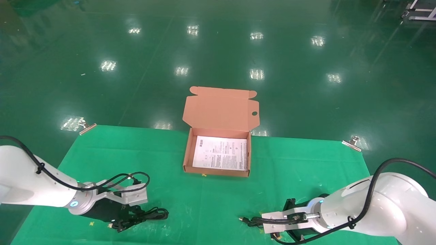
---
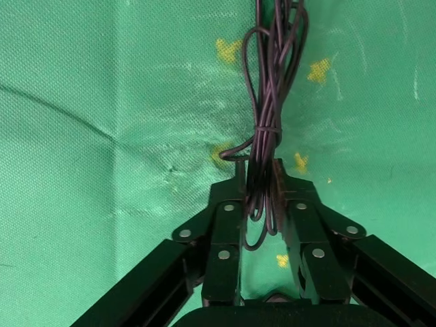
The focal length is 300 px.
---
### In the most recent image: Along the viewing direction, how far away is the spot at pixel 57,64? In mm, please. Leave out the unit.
151

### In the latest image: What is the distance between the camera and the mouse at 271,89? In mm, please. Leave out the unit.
142

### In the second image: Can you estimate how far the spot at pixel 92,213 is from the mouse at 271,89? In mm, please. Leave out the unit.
126

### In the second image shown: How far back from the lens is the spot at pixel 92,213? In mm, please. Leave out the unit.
182

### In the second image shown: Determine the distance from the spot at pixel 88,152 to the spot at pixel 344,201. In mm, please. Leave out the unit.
170

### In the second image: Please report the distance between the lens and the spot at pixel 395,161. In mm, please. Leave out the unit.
202

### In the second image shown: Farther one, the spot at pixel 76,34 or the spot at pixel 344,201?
spot at pixel 344,201

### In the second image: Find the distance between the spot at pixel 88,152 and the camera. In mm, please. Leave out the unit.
169

